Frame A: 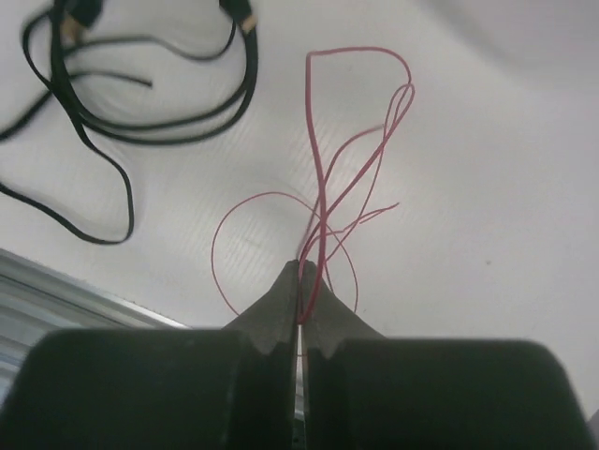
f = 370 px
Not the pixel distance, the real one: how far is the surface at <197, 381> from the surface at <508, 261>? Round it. Approximately 37 cm
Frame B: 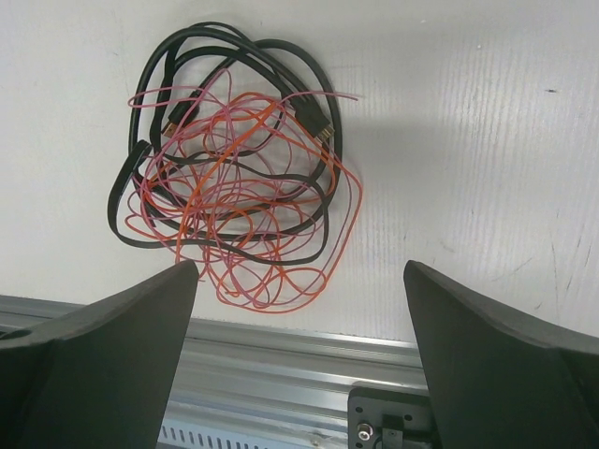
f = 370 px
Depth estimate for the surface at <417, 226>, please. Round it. Approximately 25 cm
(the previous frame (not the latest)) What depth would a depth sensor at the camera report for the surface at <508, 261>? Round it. Approximately 34 cm
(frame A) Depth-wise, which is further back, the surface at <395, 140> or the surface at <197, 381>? The surface at <395, 140>
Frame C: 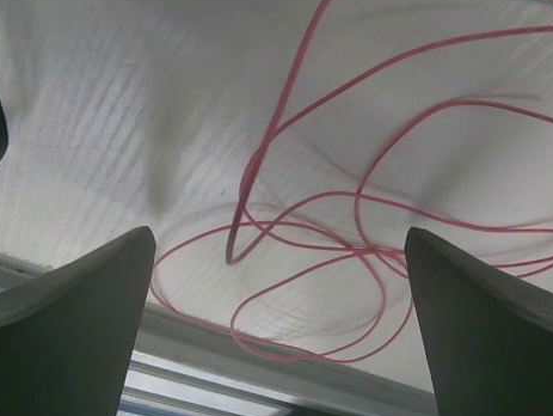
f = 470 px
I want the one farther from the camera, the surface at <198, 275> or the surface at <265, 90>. The surface at <198, 275>
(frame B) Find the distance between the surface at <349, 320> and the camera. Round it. Approximately 29 cm
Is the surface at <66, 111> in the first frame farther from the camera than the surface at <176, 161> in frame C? Yes
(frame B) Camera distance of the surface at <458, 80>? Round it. Approximately 22 cm
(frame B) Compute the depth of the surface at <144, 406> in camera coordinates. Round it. Approximately 10 cm
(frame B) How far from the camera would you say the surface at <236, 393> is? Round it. Approximately 35 cm
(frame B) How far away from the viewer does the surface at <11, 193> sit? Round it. Approximately 34 cm
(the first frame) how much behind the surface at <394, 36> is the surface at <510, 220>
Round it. Approximately 5 cm
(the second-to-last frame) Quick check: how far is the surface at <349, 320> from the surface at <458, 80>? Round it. Approximately 19 cm
